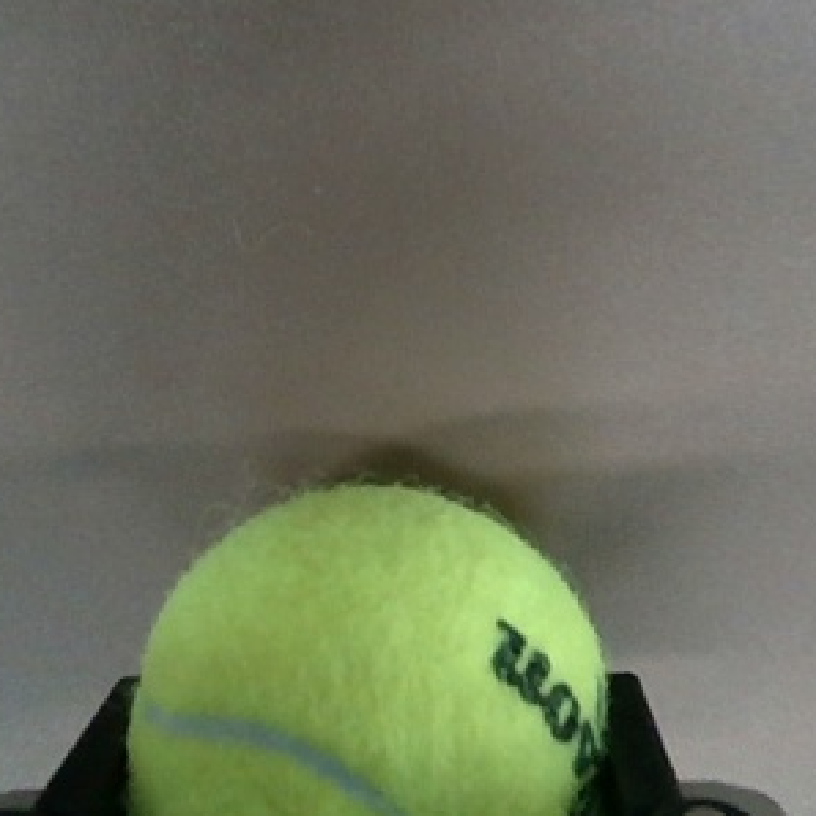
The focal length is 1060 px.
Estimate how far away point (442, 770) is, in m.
0.12
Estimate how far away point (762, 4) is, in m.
0.13
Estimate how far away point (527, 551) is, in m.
0.14
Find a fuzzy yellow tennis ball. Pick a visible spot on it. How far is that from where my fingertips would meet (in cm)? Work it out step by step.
Where the fingertips would meet: pixel (377, 718), depth: about 16.4 cm
Fuzzy yellow tennis ball: pixel (371, 718), depth: about 11.6 cm
Ahead = object depth - fingertip depth = 11.6 - 16.4 = -4.8 cm
Right of the fingertips: about 0.2 cm
Down from the fingertips: about -1.7 cm
Straight-line distance = sqrt(ahead^2 + right^2 + down^2) = sqrt((-4.8)^2 + 0.2^2 + (-1.7)^2) = 5.1 cm
